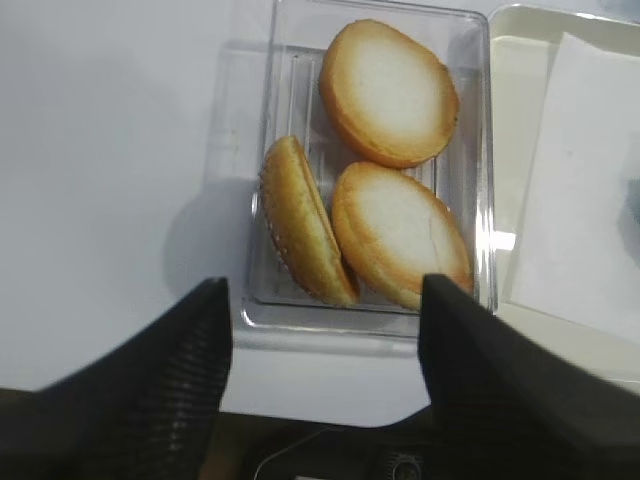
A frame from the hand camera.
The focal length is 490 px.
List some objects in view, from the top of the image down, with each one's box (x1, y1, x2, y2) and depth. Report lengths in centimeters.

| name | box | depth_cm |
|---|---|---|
| clear plastic container | [243, 0, 497, 337] | 33.1 |
| cream plastic tray | [490, 5, 640, 392] | 36.3 |
| white paper napkin | [511, 34, 640, 344] | 32.5 |

